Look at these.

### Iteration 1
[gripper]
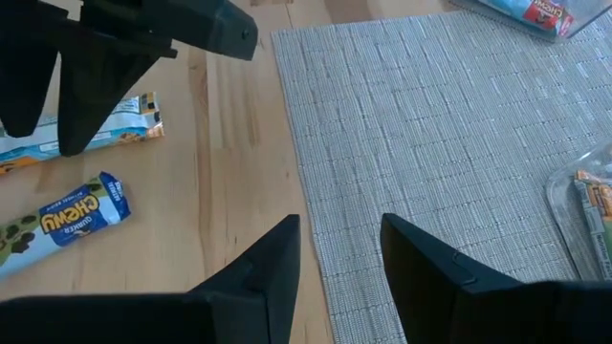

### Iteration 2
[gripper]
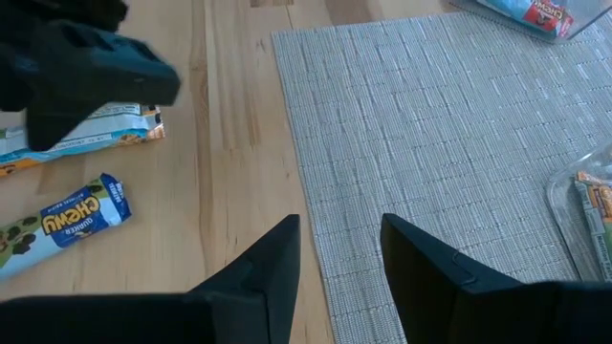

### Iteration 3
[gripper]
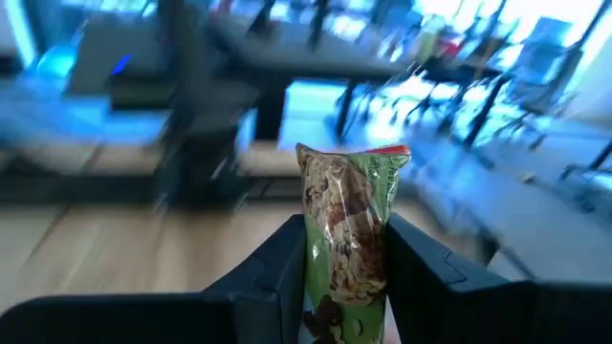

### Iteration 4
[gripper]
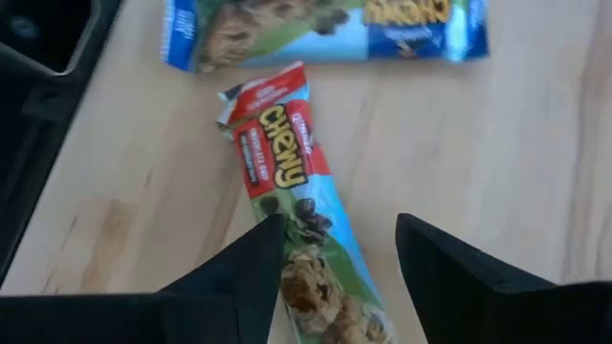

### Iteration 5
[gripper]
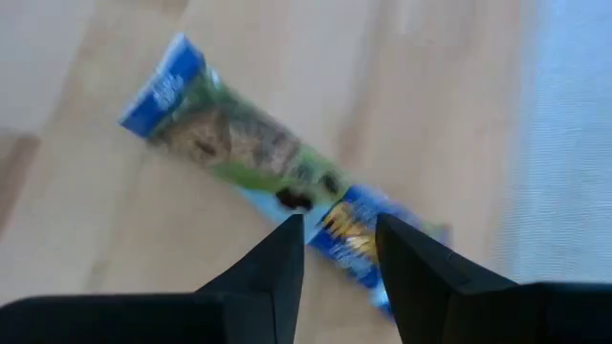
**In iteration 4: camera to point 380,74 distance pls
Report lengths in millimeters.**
138 mm

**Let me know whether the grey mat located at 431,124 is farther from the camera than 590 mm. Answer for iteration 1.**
no

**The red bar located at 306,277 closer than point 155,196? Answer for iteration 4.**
yes

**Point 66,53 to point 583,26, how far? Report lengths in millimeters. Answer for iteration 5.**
236 mm

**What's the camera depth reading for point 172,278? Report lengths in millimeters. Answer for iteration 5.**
123 mm

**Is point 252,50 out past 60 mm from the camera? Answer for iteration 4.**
yes

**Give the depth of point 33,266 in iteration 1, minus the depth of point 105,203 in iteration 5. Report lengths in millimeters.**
77 mm

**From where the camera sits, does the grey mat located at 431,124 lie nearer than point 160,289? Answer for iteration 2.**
no

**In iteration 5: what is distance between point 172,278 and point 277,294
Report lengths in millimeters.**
79 mm

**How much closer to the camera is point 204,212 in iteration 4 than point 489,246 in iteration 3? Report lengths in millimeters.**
348 mm

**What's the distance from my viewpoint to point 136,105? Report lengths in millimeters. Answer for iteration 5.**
126 mm

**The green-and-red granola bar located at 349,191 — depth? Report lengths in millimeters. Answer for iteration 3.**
88 mm

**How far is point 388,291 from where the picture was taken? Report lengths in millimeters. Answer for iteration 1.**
213 mm

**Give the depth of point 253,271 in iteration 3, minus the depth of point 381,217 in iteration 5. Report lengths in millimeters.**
-35 mm

